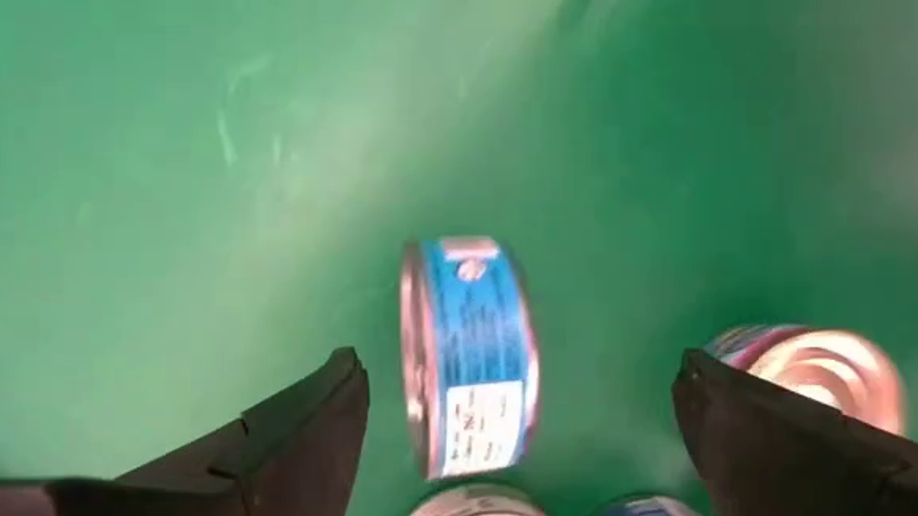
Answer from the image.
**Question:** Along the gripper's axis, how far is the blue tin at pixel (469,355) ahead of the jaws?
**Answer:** 3.4cm

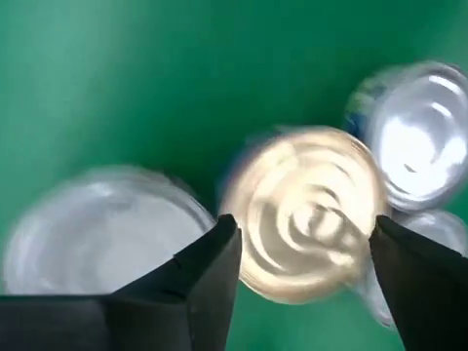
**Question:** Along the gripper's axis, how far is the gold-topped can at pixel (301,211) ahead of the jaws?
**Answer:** 2.0cm

